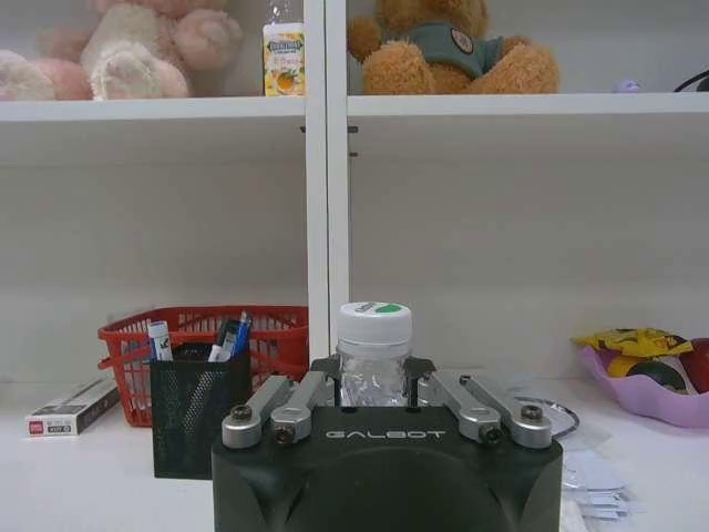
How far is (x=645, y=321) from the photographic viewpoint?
649 millimetres

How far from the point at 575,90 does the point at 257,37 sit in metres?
0.47

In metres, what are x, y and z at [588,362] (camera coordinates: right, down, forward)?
(0.337, 0.131, 0.606)

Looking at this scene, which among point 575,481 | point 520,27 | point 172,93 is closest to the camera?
point 575,481

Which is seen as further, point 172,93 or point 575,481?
point 172,93

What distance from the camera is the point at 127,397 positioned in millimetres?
494

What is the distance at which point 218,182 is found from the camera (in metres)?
0.64

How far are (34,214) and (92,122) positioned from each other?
0.33 metres

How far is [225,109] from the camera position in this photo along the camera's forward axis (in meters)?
0.40

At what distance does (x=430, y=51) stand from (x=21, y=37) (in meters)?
0.59

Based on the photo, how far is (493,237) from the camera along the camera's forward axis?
0.64 m

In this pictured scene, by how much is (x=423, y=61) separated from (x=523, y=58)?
104 mm

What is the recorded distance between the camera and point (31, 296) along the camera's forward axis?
2.153ft

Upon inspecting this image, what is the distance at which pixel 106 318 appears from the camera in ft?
2.15

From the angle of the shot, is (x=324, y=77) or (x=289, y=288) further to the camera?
(x=289, y=288)

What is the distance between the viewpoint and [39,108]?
1.310 ft

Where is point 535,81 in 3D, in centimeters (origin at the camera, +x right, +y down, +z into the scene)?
(18.3, -18.5, 42.2)
